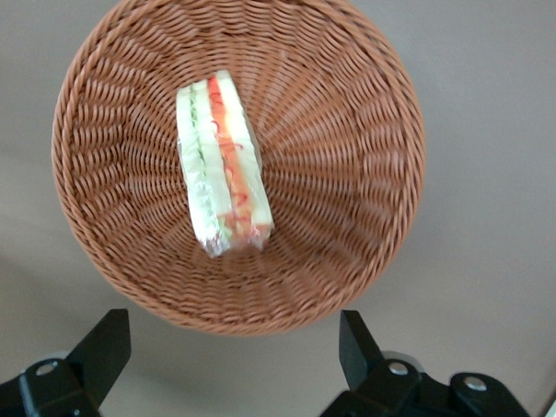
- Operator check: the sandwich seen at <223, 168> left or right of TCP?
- Easy: left.
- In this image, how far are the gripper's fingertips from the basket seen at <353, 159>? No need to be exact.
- Around 20 cm, I'd say.
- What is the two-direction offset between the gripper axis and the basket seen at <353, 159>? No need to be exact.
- To center the basket seen at <353, 159> on the tool axis, the gripper moves 9 cm to the right and 6 cm up.
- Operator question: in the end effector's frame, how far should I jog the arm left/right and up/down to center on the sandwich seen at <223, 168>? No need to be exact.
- It's 1 cm to the left and 6 cm up in the gripper's frame.
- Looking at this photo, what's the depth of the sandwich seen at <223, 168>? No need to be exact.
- Its depth is about 23 cm.
